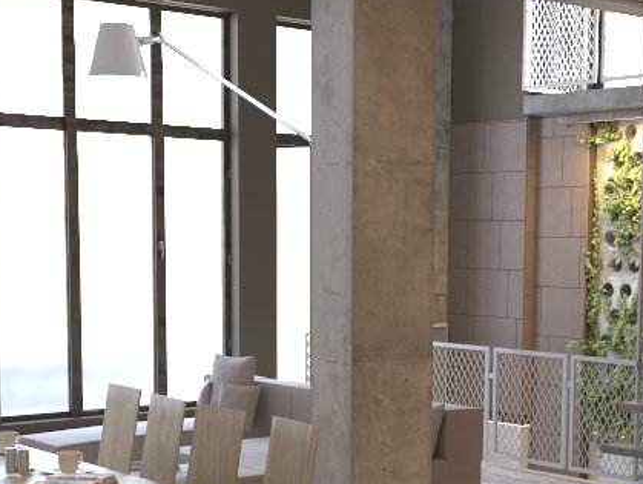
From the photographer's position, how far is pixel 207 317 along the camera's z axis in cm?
1461

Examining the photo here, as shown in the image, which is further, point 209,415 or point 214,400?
point 214,400

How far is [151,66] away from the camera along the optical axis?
14.2 metres

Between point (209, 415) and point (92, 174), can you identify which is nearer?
point (209, 415)

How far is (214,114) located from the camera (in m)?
14.7

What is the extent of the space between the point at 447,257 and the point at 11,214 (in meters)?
4.58

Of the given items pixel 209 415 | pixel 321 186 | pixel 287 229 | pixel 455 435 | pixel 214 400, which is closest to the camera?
pixel 209 415

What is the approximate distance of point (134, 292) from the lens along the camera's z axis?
14.1m

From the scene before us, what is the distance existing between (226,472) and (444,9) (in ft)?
32.0

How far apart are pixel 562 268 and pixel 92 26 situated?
5.23 meters

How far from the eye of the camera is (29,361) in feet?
43.9

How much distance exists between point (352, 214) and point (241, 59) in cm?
839

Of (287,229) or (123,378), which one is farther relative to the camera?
(287,229)

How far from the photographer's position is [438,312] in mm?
14636

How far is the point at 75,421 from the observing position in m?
13.4

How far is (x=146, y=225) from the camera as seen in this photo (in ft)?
46.5

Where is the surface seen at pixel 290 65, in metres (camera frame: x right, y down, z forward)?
(-0.32, -1.92, 15.27)

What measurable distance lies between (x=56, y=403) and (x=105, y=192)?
7.11 feet

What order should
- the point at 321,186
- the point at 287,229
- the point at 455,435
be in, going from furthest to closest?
1. the point at 287,229
2. the point at 455,435
3. the point at 321,186

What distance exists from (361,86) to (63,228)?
300 inches

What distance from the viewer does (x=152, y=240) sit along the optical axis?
14.2 meters

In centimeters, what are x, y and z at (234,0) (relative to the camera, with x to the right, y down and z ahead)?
(-89, -248, 1458)

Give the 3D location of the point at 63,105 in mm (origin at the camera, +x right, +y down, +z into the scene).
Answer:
(-2494, -1297, 13587)
